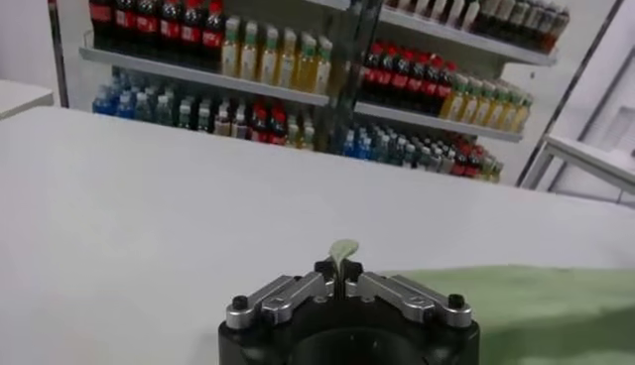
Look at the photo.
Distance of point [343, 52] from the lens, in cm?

It's roughly 120.7 centimeters from the lens.

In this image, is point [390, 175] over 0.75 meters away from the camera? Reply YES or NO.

NO

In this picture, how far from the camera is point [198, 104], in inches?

It's roughly 53.3 inches from the lens.

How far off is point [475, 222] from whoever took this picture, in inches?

Estimated at 19.0 inches.

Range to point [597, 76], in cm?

Around 216.9 centimeters.

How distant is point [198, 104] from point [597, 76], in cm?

Estimated: 253.9 centimeters.

